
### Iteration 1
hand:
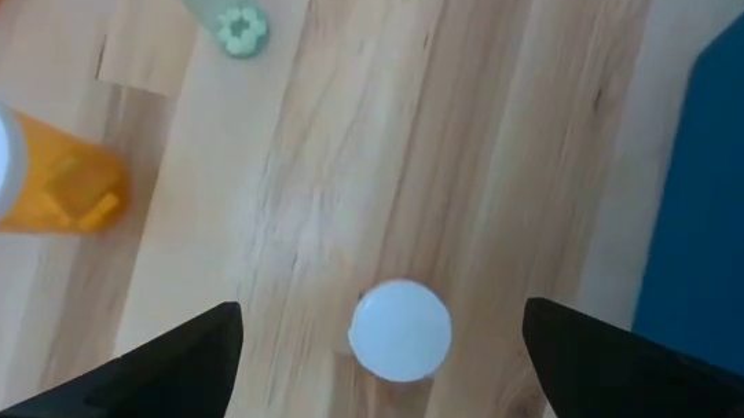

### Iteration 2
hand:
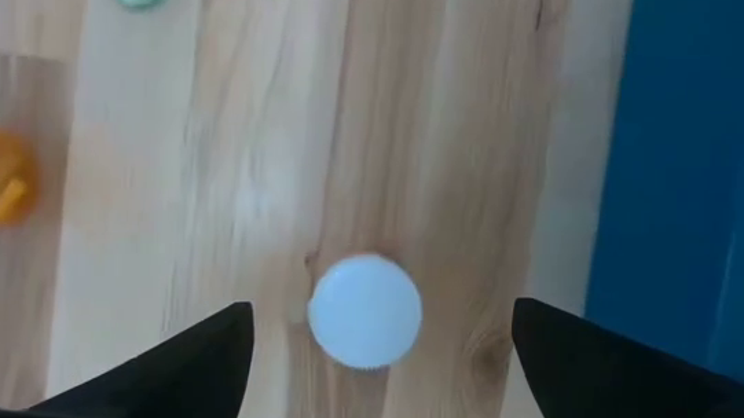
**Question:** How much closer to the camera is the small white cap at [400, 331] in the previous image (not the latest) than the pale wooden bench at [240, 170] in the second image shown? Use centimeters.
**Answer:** 5.1 cm

